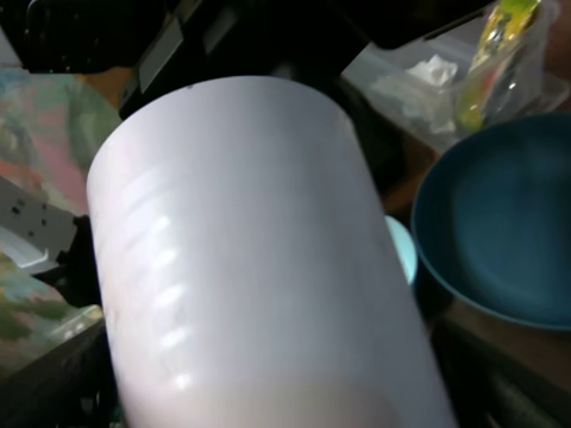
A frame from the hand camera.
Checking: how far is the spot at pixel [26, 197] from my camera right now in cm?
38.8

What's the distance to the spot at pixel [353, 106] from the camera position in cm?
16.4

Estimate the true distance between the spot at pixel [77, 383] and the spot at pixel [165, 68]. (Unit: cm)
10.3

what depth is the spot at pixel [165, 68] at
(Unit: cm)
13.2

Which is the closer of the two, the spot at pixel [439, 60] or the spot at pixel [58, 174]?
spot at pixel [439, 60]

